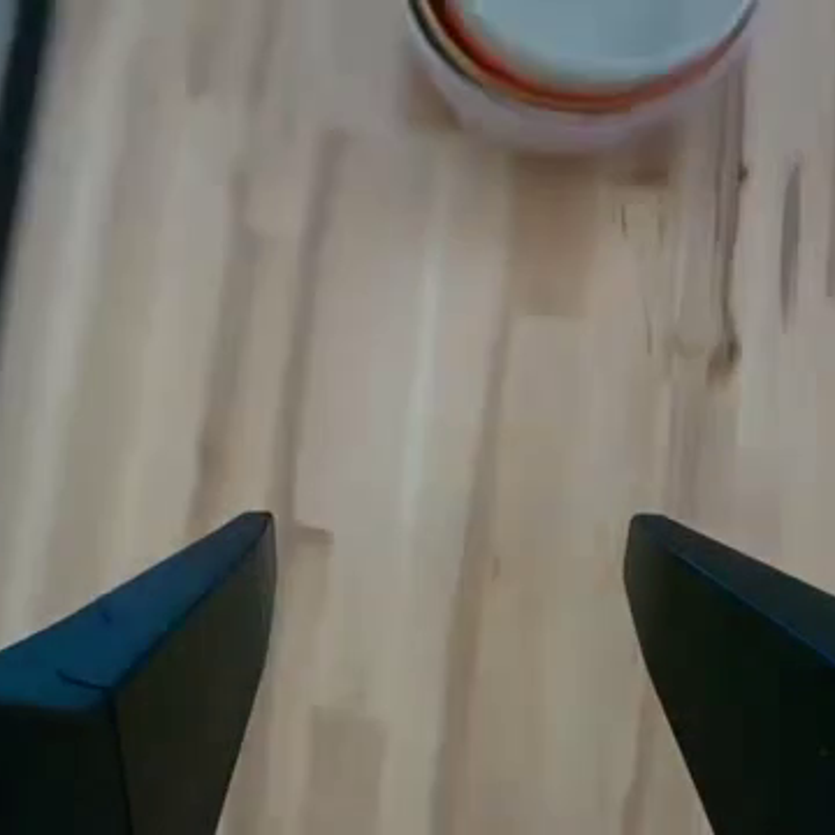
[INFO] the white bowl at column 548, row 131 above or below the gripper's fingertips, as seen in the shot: above
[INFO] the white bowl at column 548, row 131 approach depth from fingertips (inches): 13.1
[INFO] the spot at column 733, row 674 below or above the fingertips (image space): below
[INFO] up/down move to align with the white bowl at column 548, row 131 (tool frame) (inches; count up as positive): +2.6
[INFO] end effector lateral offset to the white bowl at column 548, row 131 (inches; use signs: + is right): +3.1
